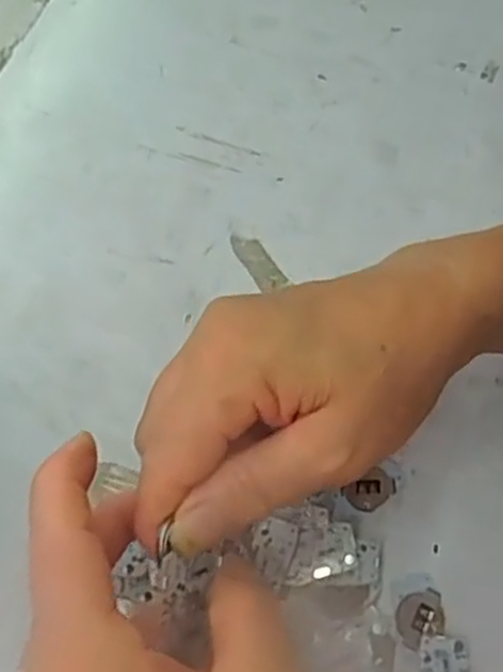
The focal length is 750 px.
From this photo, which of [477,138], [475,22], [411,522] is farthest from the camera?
[475,22]

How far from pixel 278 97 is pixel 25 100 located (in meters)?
0.145

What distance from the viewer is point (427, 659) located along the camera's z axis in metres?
0.282

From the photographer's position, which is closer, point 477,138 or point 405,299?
point 405,299

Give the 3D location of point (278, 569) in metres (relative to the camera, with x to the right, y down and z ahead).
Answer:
(0.011, 0.087, 0.291)

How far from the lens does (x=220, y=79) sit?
0.425 m

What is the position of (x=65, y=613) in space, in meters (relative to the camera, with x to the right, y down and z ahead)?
(-0.047, 0.070, 0.205)

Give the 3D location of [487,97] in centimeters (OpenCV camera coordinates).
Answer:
(13.7, -13.8, 41.3)

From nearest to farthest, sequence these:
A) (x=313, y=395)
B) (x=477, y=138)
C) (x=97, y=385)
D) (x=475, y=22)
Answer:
(x=313, y=395), (x=97, y=385), (x=477, y=138), (x=475, y=22)

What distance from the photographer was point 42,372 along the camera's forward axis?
1.164 ft

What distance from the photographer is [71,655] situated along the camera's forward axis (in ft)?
0.653

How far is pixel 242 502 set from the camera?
233 mm

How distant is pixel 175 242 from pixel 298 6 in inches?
7.36

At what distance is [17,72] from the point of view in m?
0.441

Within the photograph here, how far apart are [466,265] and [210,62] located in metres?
0.248

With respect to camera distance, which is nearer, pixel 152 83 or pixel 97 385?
pixel 97 385

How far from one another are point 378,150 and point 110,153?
146 millimetres

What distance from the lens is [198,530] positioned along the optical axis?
23.3cm

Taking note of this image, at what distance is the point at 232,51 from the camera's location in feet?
1.430

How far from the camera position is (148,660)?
20.3 cm

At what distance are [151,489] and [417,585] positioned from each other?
0.410 feet

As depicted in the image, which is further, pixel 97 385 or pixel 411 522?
pixel 97 385

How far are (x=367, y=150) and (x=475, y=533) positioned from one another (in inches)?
8.04
